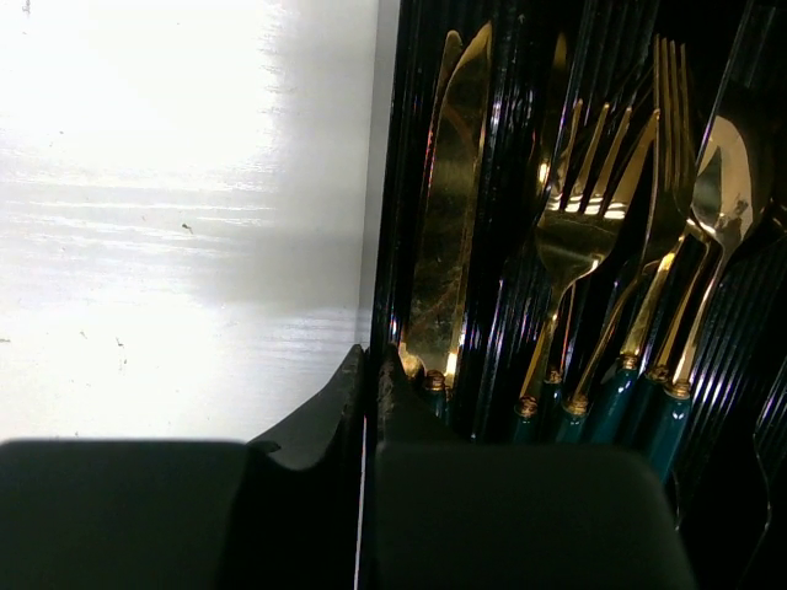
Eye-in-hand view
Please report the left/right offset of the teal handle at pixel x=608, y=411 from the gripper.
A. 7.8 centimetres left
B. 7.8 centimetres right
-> B
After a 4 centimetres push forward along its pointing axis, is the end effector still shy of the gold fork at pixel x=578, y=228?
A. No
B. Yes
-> A
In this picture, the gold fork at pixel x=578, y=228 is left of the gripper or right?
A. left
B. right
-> B
